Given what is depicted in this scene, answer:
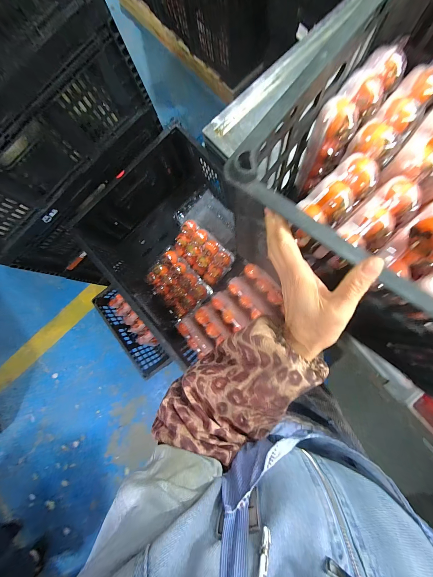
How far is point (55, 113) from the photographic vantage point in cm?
47.8

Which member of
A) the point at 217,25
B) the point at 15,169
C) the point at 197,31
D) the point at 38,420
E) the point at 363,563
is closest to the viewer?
the point at 363,563

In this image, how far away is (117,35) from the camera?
44.1 cm

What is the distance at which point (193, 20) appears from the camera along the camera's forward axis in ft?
3.761

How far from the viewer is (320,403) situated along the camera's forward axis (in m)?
0.619

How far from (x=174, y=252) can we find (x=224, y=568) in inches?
25.84

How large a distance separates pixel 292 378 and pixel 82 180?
2.335ft

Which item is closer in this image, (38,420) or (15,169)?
(15,169)

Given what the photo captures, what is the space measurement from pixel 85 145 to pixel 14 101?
0.510ft

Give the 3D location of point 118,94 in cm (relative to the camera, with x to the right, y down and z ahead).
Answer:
(-22.5, -44.5, 53.3)

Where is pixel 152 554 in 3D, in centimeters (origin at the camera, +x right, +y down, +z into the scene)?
(-4.1, 16.9, 14.8)

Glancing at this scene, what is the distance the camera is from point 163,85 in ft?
4.886

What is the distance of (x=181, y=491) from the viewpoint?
212mm

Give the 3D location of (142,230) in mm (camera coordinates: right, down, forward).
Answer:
(-257, -200, 807)

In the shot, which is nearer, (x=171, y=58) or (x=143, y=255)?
(x=143, y=255)

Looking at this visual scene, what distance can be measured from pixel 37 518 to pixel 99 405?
60.9 centimetres

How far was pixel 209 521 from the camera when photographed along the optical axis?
19.9 centimetres

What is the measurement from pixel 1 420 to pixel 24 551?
2.144ft

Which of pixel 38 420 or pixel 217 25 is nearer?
pixel 217 25

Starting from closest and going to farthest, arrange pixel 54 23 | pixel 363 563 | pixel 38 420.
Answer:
pixel 363 563 → pixel 54 23 → pixel 38 420

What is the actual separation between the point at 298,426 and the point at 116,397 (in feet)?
4.169

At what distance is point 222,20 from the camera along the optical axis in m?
1.015

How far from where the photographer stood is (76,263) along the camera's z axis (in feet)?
2.796
